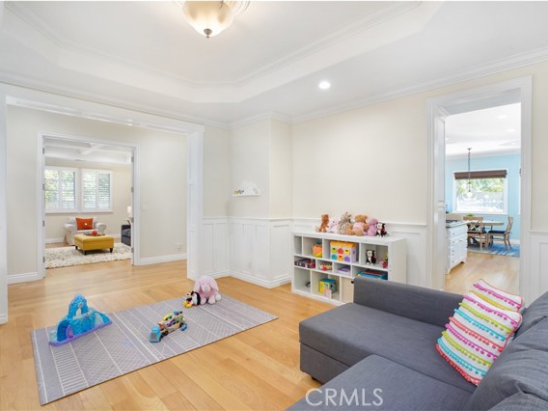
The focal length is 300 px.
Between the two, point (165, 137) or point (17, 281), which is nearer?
point (17, 281)

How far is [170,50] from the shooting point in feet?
9.80

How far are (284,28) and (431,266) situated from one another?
2.83 metres

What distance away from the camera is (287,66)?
128 inches

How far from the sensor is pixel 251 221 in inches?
182

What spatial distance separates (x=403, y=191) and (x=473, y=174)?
7578mm

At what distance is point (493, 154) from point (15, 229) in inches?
459

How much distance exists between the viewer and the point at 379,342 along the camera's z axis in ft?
5.69

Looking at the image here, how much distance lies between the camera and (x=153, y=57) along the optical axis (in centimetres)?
312

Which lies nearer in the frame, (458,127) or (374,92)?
(374,92)

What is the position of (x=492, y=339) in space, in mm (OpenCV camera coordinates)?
(1033, 632, 1406)

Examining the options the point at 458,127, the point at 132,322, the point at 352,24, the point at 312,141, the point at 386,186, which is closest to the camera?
the point at 352,24

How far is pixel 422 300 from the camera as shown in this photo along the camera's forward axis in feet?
6.75

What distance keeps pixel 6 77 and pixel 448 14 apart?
13.4ft

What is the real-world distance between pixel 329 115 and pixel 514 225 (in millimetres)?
7852

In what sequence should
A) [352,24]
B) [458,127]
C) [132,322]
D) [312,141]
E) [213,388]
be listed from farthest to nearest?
1. [458,127]
2. [312,141]
3. [132,322]
4. [352,24]
5. [213,388]

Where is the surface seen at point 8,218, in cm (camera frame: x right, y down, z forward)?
(-410, 20, 454)

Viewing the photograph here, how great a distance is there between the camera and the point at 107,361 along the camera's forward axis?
90.9 inches

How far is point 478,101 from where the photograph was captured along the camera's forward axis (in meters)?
3.09

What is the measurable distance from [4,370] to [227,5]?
3.14 meters

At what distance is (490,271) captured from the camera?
5224 mm

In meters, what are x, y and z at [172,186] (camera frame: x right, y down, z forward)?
(-2.15, -0.40, 6.25)

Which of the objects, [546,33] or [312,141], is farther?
[312,141]
